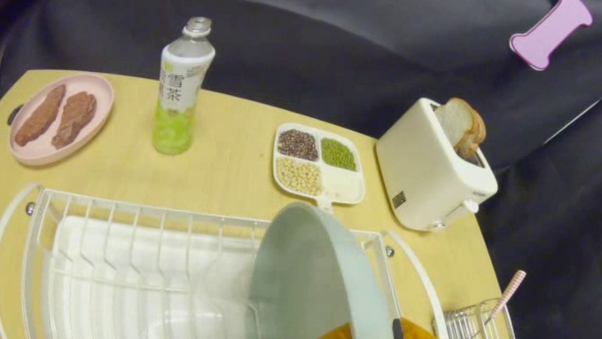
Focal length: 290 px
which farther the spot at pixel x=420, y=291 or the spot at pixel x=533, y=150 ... the spot at pixel x=533, y=150
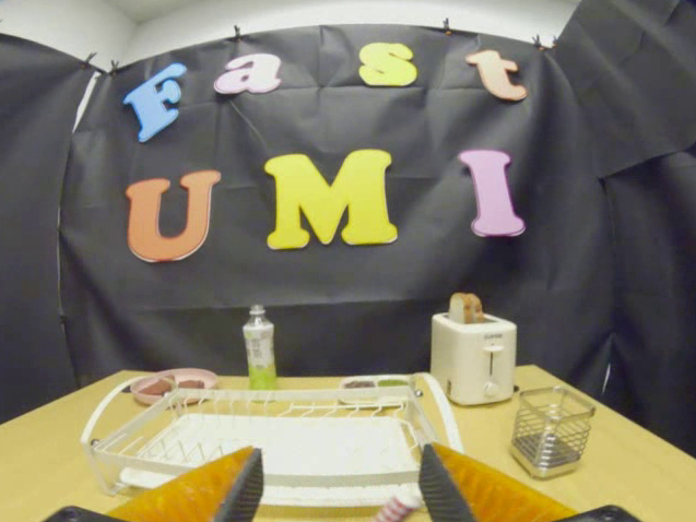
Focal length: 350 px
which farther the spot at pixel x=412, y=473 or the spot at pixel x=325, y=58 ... the spot at pixel x=325, y=58
